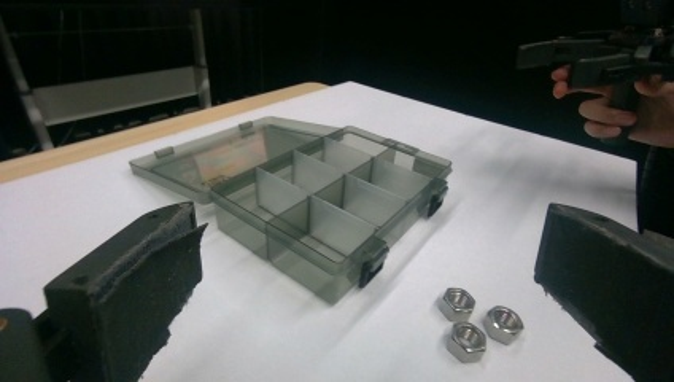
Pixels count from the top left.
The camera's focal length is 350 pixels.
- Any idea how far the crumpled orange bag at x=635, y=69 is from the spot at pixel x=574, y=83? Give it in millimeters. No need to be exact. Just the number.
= Crumpled orange bag not visible.
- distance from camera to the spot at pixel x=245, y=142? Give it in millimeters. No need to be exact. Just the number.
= 431
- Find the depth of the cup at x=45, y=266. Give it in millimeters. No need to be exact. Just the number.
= Cup not visible.
